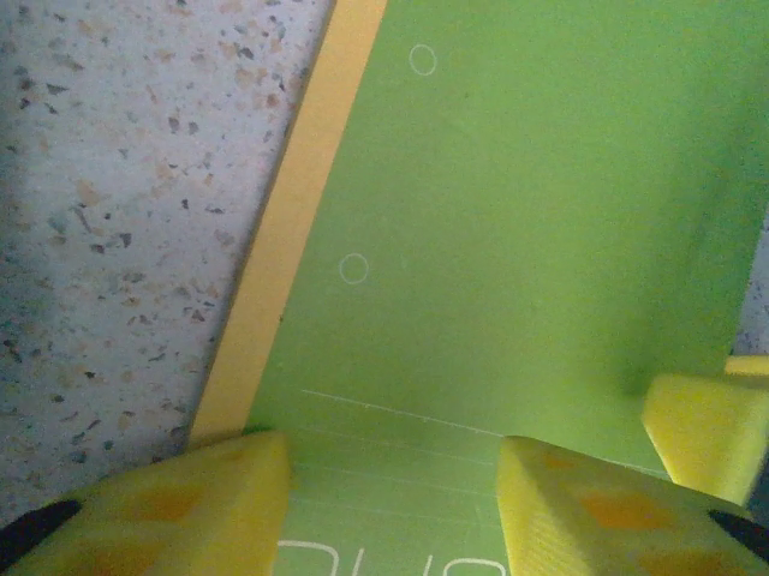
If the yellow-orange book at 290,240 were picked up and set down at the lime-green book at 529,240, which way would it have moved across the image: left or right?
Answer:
right
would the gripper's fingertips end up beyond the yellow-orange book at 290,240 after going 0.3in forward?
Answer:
No
